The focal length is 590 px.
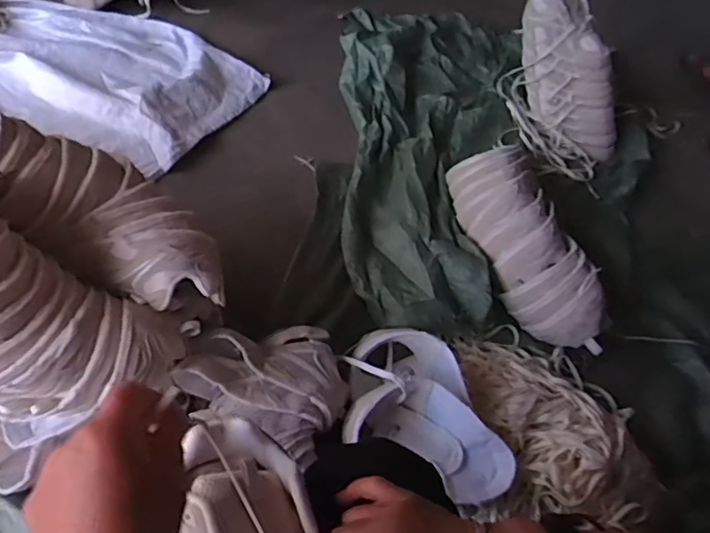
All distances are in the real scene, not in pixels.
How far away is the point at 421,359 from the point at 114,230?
0.49 metres

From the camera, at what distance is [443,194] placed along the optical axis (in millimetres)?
1202

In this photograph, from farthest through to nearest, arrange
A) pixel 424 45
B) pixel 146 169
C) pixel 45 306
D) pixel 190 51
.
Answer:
pixel 424 45 > pixel 190 51 > pixel 146 169 > pixel 45 306

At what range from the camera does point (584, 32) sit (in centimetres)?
133.7

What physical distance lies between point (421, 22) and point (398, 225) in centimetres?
73.3

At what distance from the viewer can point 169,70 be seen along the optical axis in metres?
1.35

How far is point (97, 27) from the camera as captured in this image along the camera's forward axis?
1.39 m

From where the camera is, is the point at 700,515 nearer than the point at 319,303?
Yes

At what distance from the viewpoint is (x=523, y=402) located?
900 millimetres

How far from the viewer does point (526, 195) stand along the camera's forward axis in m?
1.10

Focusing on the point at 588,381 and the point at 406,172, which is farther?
the point at 406,172

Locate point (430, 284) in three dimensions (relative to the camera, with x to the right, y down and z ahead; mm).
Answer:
(133, 32, 1032)

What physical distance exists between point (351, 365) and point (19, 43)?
1039mm

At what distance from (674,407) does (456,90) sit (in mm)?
878

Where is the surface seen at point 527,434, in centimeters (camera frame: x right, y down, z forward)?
(25.5, 24.8, 86.9)

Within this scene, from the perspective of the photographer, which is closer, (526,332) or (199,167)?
(526,332)

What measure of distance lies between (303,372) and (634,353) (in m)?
0.62

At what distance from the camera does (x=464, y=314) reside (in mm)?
1038

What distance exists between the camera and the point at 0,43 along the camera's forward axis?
1.27 m

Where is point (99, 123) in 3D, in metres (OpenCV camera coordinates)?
(-0.525, -0.295, 1.218)

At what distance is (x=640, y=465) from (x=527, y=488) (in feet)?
0.56

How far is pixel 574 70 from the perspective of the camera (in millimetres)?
1368

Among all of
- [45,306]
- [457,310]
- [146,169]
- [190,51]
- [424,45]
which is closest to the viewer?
[45,306]
